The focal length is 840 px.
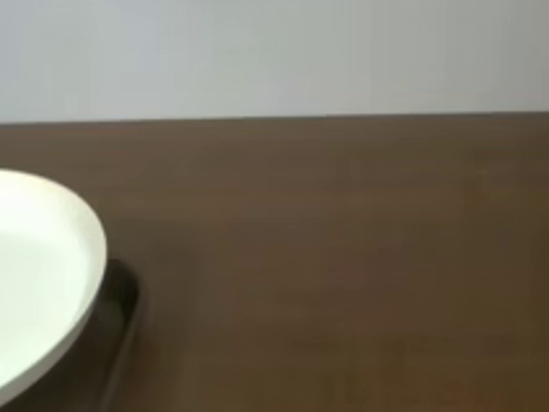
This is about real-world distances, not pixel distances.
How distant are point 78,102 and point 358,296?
1.041 feet

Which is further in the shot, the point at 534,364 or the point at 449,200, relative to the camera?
the point at 449,200

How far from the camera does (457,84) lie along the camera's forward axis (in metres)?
0.611

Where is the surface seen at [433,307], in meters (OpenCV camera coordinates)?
(0.079, 0.050, 0.410)

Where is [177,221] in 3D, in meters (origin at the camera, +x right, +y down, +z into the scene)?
(-0.057, 0.009, 0.501)

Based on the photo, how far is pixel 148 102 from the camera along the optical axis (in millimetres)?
640

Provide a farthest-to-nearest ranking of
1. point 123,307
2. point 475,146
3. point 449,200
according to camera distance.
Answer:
point 475,146, point 449,200, point 123,307

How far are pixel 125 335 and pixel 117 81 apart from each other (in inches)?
10.98

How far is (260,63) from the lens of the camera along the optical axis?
24.27 inches

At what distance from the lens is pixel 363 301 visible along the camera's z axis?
16.46 inches

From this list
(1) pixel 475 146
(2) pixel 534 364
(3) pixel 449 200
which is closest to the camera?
(2) pixel 534 364

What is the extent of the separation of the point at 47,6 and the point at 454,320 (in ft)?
1.245

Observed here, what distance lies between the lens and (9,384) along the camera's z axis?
356 millimetres

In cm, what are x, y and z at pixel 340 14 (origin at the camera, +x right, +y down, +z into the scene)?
(4.7, -13.5, 59.2)

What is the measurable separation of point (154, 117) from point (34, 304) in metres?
0.252

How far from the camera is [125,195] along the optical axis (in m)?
0.532

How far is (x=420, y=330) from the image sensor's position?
0.396m

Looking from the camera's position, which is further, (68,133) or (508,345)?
(68,133)

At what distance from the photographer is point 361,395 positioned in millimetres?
359

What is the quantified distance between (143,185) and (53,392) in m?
0.198

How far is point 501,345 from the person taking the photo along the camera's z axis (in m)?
0.381

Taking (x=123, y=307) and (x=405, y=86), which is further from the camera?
(x=405, y=86)

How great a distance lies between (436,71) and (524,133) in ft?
0.257
